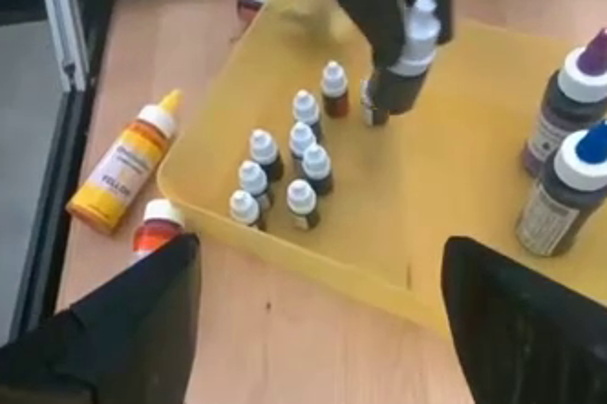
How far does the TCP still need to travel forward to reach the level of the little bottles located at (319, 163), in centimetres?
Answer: 25.3
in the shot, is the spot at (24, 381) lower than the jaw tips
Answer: yes
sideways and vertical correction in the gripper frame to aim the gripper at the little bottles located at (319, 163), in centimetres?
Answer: 1.9 right, 6.9 down
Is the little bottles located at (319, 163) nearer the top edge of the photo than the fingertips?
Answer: yes
